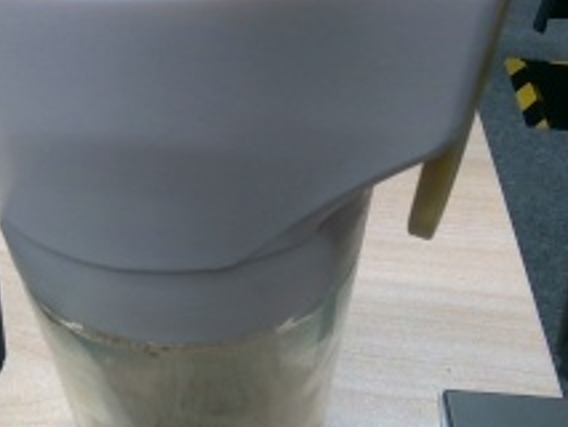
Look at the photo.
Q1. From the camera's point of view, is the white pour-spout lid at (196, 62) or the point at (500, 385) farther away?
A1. point at (500, 385)

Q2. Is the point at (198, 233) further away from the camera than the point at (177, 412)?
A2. No

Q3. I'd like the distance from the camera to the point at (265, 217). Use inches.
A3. 2.4

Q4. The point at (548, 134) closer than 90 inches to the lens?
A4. Yes

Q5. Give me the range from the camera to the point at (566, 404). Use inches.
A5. 6.1

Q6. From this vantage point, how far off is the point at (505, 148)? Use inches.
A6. 50.2

